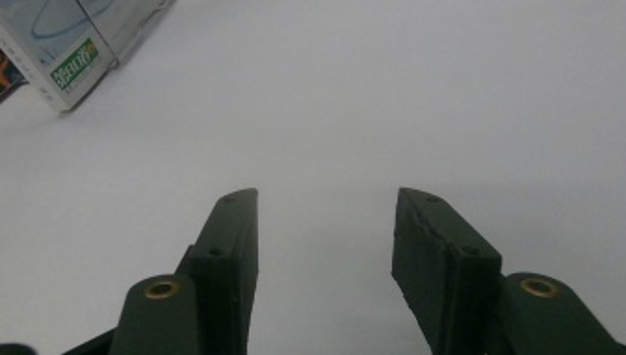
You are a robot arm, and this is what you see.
**Which is farther out, the white book at pixel x=56, y=26 or point x=326, y=264? Answer in JSON.**
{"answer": "white book at pixel x=56, y=26"}

**Which is farther out, point x=84, y=227 or point x=474, y=235? Answer in JSON.**
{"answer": "point x=84, y=227"}

**Which is farther out, point x=28, y=166 or point x=6, y=333? Answer in JSON.**
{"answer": "point x=28, y=166"}

**Which is farther out, point x=586, y=54 or point x=309, y=80? Answer in JSON.**
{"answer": "point x=309, y=80"}

